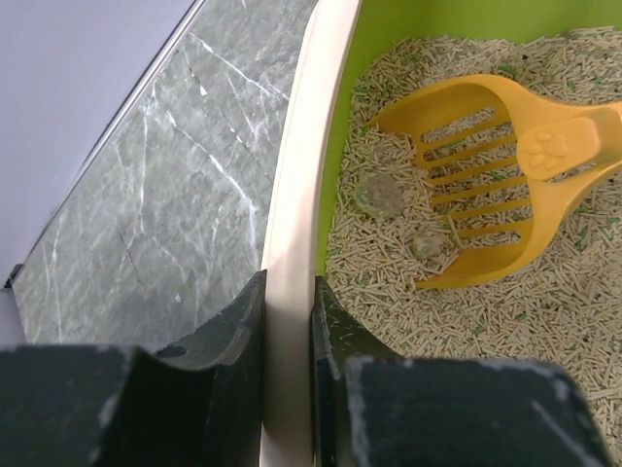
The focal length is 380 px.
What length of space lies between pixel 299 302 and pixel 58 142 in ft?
1.927

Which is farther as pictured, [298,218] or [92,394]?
[298,218]

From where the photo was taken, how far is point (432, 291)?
0.231m

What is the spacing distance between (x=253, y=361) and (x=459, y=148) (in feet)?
0.653

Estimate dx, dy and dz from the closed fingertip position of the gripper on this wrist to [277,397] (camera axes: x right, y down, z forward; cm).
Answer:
(-0.3, 2.8, -4.3)

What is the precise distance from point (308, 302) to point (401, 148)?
0.537 ft

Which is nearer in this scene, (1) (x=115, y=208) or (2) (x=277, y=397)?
(2) (x=277, y=397)

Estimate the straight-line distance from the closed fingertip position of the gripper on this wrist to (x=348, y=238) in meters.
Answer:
0.091

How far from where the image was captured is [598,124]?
0.423 feet

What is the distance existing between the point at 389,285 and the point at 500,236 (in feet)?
0.235

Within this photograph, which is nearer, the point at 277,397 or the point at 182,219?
the point at 277,397

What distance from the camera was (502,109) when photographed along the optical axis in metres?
0.197

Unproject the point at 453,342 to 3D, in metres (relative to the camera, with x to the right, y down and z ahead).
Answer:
(0.086, 0.064, 0.228)

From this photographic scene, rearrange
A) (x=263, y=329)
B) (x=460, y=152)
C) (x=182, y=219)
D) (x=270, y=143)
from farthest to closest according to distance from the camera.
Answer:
1. (x=182, y=219)
2. (x=270, y=143)
3. (x=460, y=152)
4. (x=263, y=329)

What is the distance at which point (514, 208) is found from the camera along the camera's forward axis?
22.3 centimetres

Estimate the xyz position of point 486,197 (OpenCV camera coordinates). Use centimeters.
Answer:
(10.7, -2.3, 23.0)

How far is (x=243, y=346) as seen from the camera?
78mm

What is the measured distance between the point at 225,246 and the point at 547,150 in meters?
0.335

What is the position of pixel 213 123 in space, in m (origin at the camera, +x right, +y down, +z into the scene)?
(-0.115, -0.134, 0.451)

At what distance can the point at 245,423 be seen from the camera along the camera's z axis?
75mm

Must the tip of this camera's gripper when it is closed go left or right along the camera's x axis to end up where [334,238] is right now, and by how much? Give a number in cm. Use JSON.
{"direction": "right", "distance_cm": 2.1}

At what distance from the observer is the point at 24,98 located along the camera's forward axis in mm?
476

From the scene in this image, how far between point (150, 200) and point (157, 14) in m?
0.241

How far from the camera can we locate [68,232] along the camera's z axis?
586mm

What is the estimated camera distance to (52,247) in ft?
1.990

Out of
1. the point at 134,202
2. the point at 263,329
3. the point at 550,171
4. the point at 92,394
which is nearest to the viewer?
the point at 92,394

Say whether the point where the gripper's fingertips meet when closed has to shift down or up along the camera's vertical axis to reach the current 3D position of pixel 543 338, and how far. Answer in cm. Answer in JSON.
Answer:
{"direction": "down", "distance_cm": 4.2}
